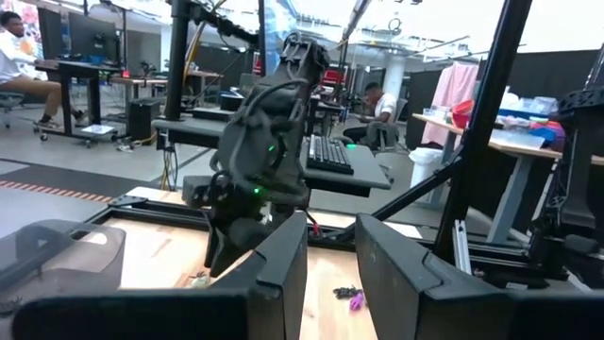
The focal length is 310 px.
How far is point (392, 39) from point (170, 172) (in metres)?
4.69

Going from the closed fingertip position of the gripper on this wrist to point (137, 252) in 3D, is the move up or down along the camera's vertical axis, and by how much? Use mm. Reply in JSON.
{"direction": "down", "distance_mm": 125}

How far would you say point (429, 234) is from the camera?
2.509 ft

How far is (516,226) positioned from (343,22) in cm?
372.7

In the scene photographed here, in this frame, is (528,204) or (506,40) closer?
(506,40)

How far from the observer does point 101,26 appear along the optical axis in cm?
373.9

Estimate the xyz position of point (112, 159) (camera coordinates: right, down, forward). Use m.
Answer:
(-2.175, -0.155, 3.438)

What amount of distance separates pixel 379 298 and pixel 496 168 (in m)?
3.37

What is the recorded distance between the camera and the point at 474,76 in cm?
336.4

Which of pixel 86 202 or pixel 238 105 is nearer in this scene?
pixel 238 105

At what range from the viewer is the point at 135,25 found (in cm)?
456.8

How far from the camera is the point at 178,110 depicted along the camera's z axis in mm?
1016

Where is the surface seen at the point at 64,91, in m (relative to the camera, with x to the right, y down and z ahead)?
(-2.905, -0.988, 3.658)

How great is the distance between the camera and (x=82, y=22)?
3.56 meters

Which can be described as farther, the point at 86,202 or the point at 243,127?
the point at 86,202

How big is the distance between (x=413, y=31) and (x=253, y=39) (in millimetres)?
4481

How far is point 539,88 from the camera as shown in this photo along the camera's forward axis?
109.64 inches

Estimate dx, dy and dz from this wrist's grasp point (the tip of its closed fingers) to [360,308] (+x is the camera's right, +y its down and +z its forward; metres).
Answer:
(0.081, 0.200, 0.384)

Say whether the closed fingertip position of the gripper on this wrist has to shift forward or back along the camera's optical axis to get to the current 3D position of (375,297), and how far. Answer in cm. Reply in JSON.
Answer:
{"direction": "back", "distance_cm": 2.4}

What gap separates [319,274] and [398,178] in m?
3.66

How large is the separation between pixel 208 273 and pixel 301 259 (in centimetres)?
49.0

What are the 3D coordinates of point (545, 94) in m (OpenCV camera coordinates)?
(2.158, -0.696, 2.704)

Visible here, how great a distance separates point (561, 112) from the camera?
693mm

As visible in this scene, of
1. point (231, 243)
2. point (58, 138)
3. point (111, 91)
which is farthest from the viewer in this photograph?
point (111, 91)

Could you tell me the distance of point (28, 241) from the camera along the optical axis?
0.47 meters

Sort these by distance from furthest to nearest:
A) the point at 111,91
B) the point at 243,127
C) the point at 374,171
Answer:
the point at 111,91 → the point at 374,171 → the point at 243,127

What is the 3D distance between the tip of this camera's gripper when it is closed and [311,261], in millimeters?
516
